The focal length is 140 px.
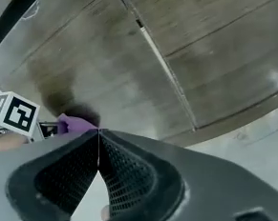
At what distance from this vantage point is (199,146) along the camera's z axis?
0.57 meters

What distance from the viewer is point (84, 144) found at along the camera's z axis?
97 mm

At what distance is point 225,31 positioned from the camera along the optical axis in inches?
7.86

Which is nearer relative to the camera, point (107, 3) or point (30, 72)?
point (107, 3)

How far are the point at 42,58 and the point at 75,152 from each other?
0.22m

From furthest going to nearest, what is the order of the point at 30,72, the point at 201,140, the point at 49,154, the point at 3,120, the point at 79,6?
the point at 201,140 > the point at 30,72 > the point at 3,120 > the point at 79,6 > the point at 49,154

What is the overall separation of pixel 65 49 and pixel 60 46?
11 mm

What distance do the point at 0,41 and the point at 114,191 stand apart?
0.31 m

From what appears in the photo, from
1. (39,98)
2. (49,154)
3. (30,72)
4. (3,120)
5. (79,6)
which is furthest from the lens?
(39,98)

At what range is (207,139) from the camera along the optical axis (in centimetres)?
45.9

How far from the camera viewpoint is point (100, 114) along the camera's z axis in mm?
344

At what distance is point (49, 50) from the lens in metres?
0.20

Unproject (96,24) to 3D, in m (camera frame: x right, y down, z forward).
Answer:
(-0.056, -0.121, 0.174)

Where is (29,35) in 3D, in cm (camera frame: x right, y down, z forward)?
(-18.3, -11.6, 17.3)

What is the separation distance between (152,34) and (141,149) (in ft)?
0.55

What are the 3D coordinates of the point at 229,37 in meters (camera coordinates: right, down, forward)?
(0.154, -0.104, 0.208)

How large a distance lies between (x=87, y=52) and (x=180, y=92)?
0.19 m

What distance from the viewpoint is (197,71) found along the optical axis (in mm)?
256

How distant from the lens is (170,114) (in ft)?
1.14

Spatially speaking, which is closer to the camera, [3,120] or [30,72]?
[3,120]

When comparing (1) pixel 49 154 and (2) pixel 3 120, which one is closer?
(1) pixel 49 154

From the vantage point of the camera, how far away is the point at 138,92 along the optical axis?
0.950ft

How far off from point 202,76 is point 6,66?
1.332 ft
